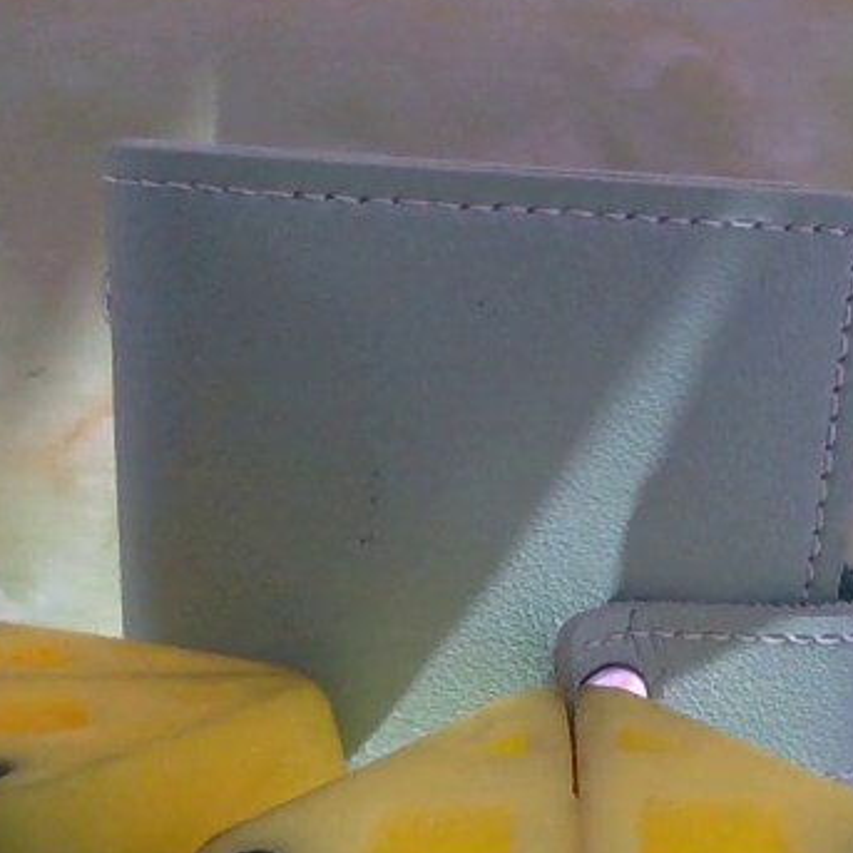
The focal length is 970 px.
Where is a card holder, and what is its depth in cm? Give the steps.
Position in the image: (481, 433)
Opposite edges: (118, 445), (851, 478)
Apparent span = sqrt((851 - 118)**2 + (478 - 445)**2) = 734 px
True span ~ 7.3 cm
Depth = focal length * true span / apparent span = 970 * 7.3 / 734 = 9.6 cm
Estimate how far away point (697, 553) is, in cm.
9.7
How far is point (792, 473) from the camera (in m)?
0.095
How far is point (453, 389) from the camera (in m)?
0.093
